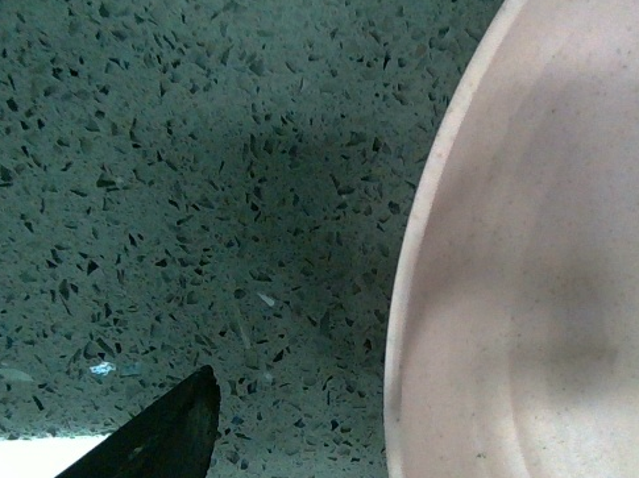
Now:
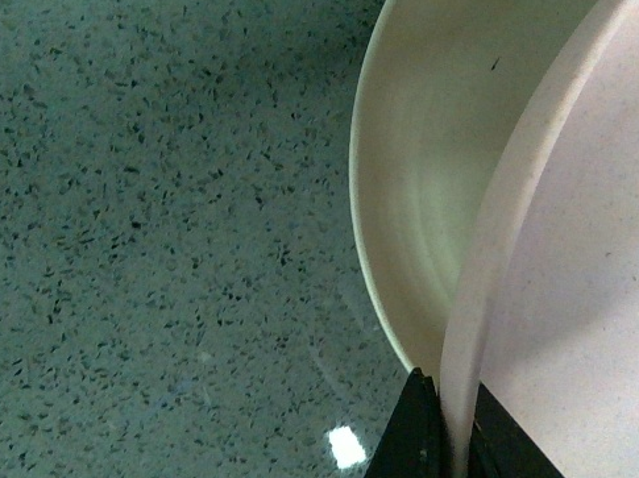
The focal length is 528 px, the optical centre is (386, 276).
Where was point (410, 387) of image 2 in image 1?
on the gripper
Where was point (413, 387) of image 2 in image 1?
on the gripper
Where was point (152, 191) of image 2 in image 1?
out of view
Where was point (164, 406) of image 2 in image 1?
out of view
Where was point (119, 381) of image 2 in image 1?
out of view
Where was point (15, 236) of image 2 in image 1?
out of view
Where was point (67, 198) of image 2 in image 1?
out of view
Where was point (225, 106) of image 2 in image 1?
out of view
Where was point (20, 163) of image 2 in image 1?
out of view
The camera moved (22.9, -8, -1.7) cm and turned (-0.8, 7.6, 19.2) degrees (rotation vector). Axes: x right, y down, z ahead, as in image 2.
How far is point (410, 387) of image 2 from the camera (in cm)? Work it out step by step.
In image 1: it moves with the camera, so can't triangulate
Depth by eye ≈ 9.1 cm
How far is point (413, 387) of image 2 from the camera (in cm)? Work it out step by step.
In image 1: it moves with the camera, so can't triangulate
Depth by eye ≈ 8.9 cm
